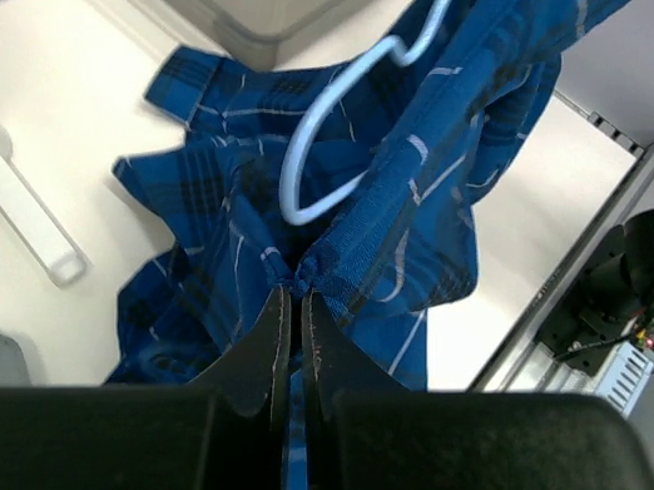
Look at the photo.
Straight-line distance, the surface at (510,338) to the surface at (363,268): forty-two centimetres.
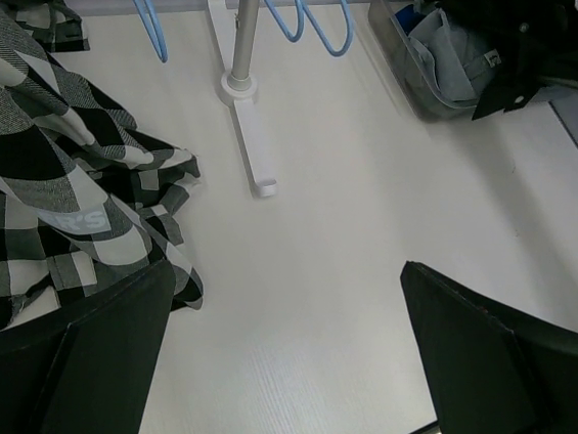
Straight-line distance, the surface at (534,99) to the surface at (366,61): thirty-two centimetres.
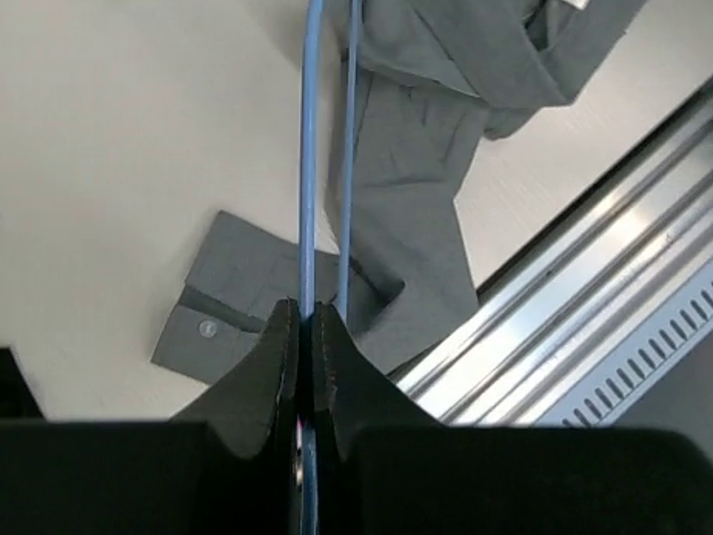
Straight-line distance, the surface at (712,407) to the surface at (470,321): twenty centimetres.
